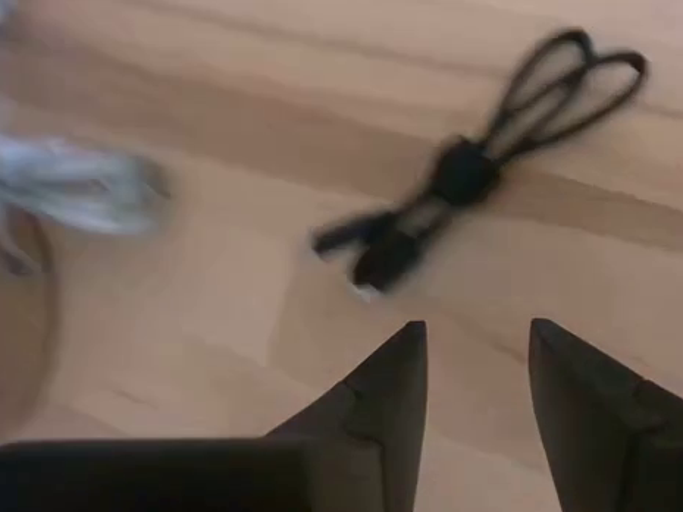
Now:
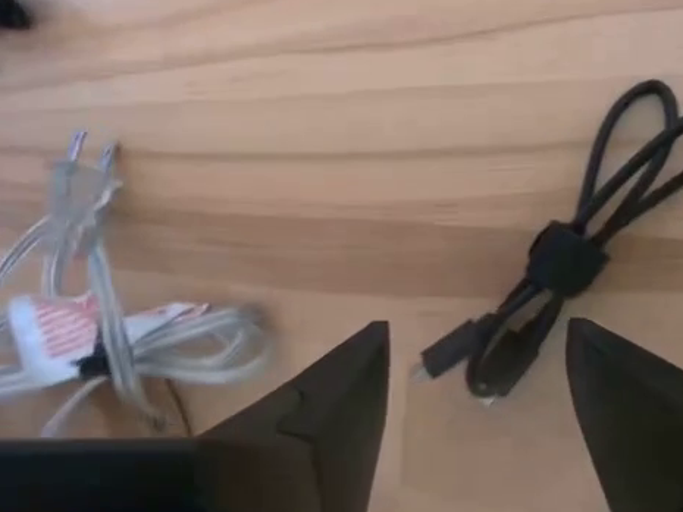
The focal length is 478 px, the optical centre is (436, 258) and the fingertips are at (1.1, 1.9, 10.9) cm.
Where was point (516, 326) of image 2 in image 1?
[410, 231]
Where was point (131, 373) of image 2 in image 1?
out of view
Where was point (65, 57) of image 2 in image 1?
out of view
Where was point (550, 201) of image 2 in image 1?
[460, 119]
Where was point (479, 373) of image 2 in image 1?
[366, 267]
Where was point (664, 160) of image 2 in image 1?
[570, 102]
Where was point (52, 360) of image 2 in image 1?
out of view
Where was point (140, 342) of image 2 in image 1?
[15, 171]
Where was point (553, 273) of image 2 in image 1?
[454, 187]
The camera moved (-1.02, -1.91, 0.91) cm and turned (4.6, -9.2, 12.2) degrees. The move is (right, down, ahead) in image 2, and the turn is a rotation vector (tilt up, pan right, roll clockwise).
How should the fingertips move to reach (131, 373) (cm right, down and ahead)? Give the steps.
Match in image 1: out of view, so can't triangulate
Depth by eye ≈ 17.4 cm
Right of the camera ≈ -11.3 cm
Down from the camera ≈ 4.2 cm
From the fingertips = (right, down, depth) − fingertips = (-11.3, 4.2, 17.4) − (1.1, 1.9, 10.9) = (-12.4, 2.3, 6.5) cm
Is that point where the fingertips would close? no
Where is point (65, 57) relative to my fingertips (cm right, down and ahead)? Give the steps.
Match in image 1: out of view, so can't triangulate
Depth by eye ≈ 23.0 cm
Right of the camera ≈ -18.1 cm
Down from the camera ≈ -9.8 cm
From the fingertips = (right, down, depth) − fingertips = (-18.1, -9.8, 23.0) − (1.1, 1.9, 10.9) = (-19.2, -11.7, 12.1) cm
Is that point where the fingertips would close? no
